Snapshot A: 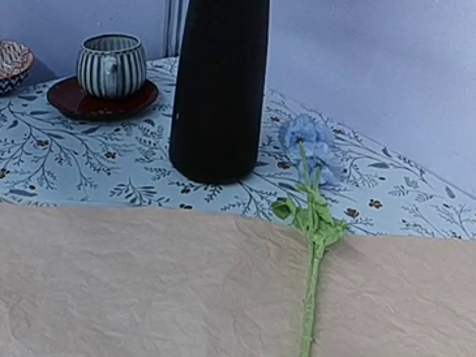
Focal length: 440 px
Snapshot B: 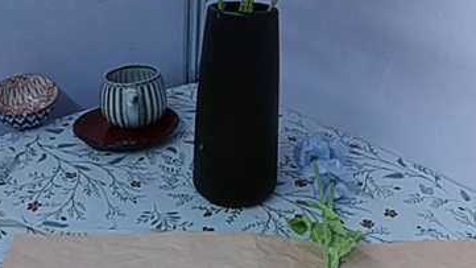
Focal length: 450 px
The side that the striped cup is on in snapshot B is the left.
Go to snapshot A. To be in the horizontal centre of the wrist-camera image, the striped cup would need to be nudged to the right.
